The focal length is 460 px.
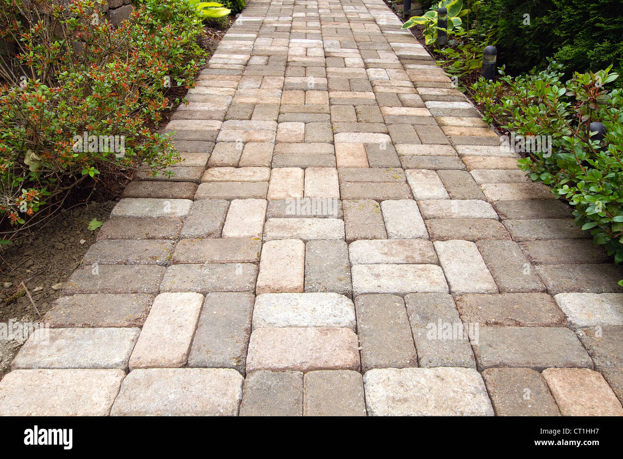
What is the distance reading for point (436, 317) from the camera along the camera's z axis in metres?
1.71

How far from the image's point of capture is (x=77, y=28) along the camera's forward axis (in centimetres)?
257

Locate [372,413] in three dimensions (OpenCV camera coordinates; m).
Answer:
(0.18, 0.54, 1.35)

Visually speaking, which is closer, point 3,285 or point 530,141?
point 3,285

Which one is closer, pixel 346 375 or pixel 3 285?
pixel 346 375

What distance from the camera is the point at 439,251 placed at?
207 cm

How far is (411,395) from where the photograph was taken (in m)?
1.41

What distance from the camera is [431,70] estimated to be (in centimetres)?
466

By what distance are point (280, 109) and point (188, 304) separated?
2234mm

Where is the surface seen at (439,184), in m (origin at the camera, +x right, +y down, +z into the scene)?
(0.74, -0.26, 2.63)

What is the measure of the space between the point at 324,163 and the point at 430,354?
61.1 inches

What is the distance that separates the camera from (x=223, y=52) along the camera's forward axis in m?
5.00

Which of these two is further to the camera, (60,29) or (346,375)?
(60,29)

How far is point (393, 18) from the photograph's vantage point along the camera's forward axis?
22.0 ft

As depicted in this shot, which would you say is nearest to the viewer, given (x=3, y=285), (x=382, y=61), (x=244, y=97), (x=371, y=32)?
(x=3, y=285)

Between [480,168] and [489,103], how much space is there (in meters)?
0.88

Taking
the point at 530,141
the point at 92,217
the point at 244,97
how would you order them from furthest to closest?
the point at 244,97, the point at 530,141, the point at 92,217

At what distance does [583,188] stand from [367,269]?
1043 millimetres

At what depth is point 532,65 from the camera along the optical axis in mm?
4184

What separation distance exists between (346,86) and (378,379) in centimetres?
321

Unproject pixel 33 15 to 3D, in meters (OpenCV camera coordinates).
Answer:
(-1.69, -1.30, 2.78)

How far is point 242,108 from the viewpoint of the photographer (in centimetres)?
360

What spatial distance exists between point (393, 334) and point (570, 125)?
1974mm
